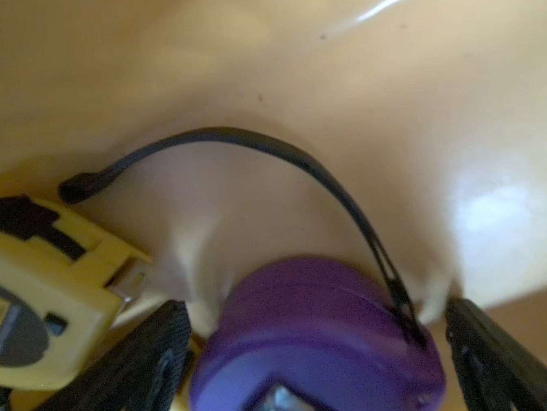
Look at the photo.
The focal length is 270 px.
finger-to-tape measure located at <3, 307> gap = 8.5 cm
